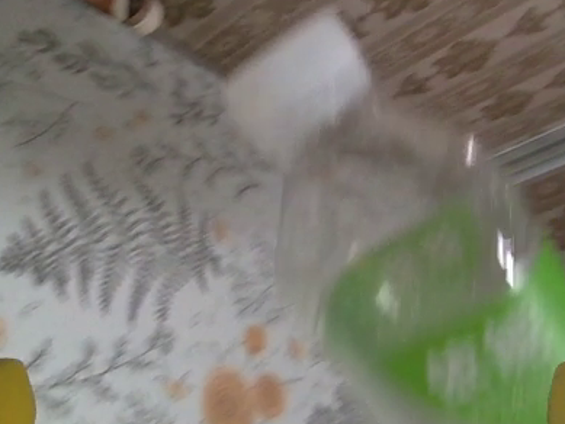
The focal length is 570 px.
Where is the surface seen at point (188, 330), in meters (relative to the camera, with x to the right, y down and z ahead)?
(-0.058, 0.073, 0.356)

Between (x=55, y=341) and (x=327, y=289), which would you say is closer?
(x=327, y=289)

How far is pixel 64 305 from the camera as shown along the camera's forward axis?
29.5 centimetres

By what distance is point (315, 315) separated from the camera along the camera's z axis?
13.8cm

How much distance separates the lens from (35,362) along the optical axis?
0.273 metres

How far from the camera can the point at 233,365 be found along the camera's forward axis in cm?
37.4

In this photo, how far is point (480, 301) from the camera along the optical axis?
0.117m

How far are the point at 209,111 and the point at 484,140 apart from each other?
0.457 m

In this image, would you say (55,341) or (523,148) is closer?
(55,341)

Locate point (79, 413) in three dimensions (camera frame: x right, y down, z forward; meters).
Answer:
(-0.098, 0.096, 0.280)

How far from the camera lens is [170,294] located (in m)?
0.354

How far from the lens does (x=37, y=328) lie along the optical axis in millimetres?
279

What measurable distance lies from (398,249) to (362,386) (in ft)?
0.126

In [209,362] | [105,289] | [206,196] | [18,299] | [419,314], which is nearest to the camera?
[419,314]

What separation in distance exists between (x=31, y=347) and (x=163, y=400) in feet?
0.269

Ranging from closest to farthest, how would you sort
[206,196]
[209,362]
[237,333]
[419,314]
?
[419,314], [209,362], [237,333], [206,196]

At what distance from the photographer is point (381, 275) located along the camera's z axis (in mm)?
125

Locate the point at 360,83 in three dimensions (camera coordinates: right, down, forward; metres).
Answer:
(0.018, -0.029, 0.126)

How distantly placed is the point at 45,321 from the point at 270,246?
0.678ft

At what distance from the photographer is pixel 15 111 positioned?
31.2cm

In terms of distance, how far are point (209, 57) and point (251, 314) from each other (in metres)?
0.245

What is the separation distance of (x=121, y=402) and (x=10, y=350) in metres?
0.064

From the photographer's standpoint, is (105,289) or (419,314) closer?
(419,314)
